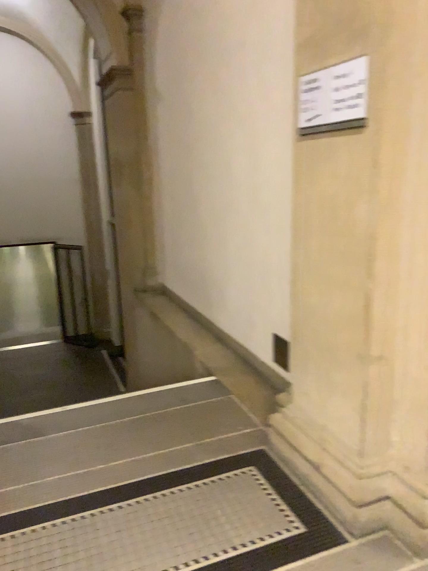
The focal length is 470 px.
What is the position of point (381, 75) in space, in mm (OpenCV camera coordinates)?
(572, -716, 1634)

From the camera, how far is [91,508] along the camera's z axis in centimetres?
211

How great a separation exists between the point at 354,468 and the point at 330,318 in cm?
63

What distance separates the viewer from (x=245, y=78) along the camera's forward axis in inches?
121

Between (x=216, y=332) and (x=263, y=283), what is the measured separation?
114 centimetres

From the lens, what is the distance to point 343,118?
5.76 feet

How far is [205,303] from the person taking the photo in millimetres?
4316

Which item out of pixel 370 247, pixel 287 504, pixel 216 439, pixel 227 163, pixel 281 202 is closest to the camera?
pixel 370 247

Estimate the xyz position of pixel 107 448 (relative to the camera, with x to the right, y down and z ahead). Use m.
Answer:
(-0.58, 0.89, 2.56)

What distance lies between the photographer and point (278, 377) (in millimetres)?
3152

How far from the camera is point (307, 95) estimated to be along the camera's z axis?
6.38 ft

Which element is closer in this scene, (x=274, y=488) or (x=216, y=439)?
(x=274, y=488)

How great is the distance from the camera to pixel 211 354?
3.85 m

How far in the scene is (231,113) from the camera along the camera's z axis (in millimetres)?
3326

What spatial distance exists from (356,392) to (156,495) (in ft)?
3.37

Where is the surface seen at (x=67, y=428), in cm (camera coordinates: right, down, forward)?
(-86, 84, 277)

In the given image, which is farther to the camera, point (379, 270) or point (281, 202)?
point (281, 202)

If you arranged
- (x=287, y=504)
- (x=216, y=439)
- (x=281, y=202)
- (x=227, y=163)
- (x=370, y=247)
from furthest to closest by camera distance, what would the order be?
(x=227, y=163), (x=281, y=202), (x=216, y=439), (x=287, y=504), (x=370, y=247)

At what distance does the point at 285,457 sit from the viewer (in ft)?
7.61

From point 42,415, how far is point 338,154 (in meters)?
2.26

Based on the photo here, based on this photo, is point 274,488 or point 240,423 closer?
point 274,488

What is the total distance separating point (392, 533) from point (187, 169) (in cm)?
333

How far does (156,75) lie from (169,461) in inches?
159
